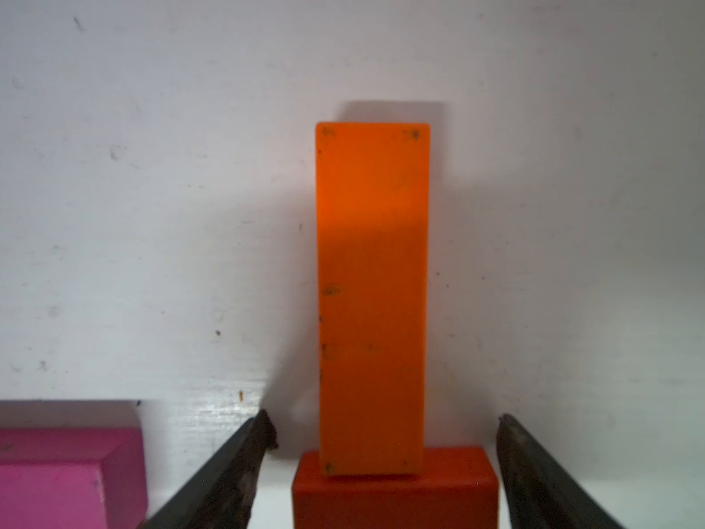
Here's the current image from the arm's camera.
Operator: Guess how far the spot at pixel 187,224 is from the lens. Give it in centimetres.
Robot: 8.9 cm
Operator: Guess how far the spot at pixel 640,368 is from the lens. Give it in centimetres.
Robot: 9.0 cm
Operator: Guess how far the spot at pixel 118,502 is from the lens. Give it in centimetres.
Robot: 9.2 cm
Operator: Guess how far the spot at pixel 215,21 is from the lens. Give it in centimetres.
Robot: 8.1 cm
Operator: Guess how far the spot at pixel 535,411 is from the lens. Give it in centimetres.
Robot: 9.3 cm
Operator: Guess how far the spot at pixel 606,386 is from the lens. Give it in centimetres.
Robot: 9.1 cm
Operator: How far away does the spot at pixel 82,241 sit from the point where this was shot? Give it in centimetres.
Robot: 9.0 cm
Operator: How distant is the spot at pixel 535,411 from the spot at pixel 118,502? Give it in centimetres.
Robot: 13.0 cm
